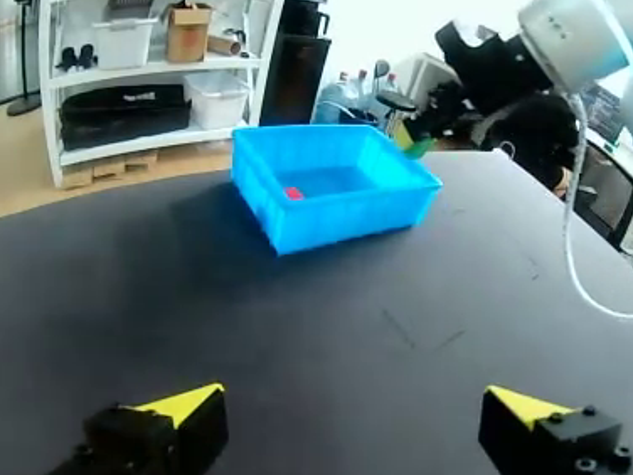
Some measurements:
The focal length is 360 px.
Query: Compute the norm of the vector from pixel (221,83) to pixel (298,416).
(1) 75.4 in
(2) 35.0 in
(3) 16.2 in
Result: 1
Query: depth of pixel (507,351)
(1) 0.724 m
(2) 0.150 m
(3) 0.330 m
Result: 3
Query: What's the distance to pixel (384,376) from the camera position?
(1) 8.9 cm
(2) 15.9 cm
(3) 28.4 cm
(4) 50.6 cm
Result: 3
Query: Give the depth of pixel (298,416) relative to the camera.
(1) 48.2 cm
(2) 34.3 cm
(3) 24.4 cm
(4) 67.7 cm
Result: 3
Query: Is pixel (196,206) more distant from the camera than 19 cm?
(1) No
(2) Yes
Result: 2
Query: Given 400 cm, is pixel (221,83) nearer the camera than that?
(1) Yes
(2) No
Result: 1
